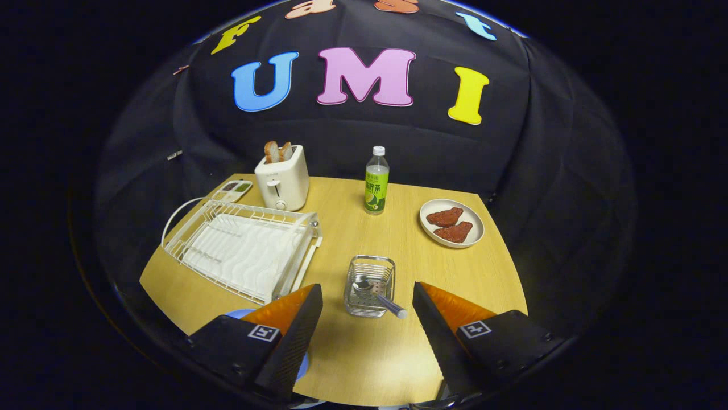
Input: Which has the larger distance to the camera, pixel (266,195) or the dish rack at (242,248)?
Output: Pixel (266,195).
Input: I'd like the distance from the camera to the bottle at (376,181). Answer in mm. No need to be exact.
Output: Approximately 451 millimeters.
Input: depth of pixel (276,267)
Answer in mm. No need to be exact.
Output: Approximately 343 millimeters.
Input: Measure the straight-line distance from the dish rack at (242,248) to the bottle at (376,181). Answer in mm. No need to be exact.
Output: Approximately 388 millimeters.
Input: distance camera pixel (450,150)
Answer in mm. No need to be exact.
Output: Approximately 667 millimeters.
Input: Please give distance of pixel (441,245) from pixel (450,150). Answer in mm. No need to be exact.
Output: Approximately 470 millimeters.
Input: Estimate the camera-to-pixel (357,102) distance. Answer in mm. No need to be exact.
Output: Approximately 547 millimeters.
